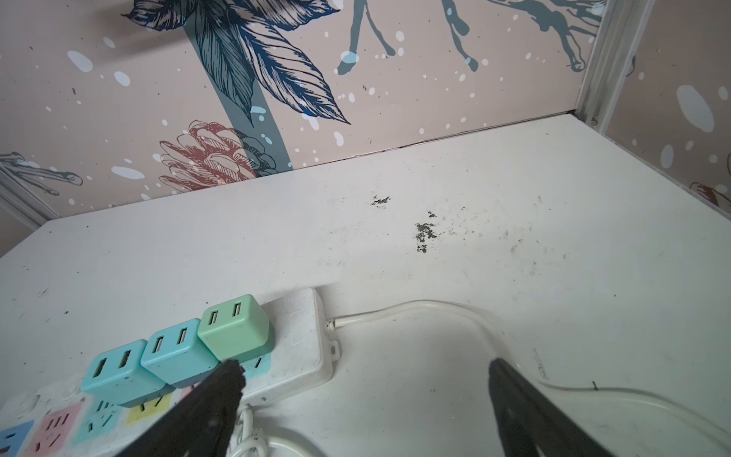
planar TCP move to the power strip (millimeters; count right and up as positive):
[-230, -143]
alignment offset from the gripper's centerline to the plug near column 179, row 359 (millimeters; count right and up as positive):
[-134, -79]
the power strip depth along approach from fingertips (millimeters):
58
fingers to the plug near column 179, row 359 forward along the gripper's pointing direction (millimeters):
66
